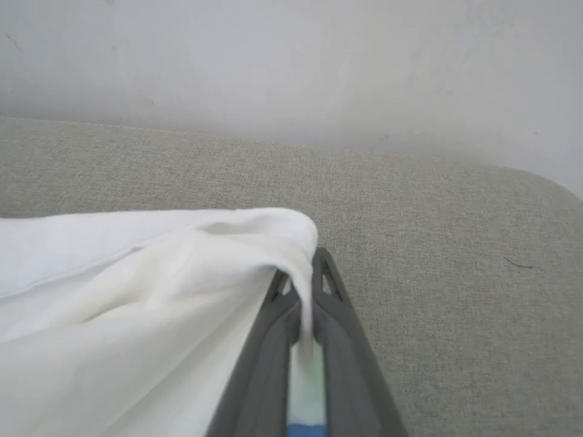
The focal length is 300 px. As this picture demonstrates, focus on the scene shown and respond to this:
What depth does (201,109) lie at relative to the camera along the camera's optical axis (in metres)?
0.35

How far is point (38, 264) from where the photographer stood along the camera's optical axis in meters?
0.17

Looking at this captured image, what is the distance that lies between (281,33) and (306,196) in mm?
152

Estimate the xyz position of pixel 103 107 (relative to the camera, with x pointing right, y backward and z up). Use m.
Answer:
(-0.221, -0.357, 0.131)

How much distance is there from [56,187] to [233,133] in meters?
0.21

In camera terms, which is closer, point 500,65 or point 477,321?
point 477,321

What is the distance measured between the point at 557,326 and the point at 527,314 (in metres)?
0.02

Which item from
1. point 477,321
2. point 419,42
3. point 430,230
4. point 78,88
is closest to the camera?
point 477,321

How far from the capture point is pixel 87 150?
0.778 feet

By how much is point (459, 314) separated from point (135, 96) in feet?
1.23

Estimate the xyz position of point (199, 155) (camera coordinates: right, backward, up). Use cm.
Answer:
(-7.3, -24.1, 5.0)

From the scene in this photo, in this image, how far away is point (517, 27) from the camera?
0.757 feet

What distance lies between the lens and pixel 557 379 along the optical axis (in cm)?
16.3

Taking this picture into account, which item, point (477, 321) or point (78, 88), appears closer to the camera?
point (477, 321)

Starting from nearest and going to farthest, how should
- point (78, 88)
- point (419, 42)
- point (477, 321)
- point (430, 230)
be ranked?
point (477, 321), point (430, 230), point (419, 42), point (78, 88)

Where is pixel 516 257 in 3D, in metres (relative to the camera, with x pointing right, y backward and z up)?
(0.163, -0.207, -0.028)

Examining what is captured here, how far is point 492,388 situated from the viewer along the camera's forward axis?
158 mm

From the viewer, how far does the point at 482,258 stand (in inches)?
7.99

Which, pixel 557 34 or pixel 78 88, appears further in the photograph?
pixel 78 88

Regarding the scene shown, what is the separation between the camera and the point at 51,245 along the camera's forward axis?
0.17 m

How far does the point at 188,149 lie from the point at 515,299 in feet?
0.86

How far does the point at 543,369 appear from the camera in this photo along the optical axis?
16.5cm

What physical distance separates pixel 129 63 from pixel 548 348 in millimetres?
418
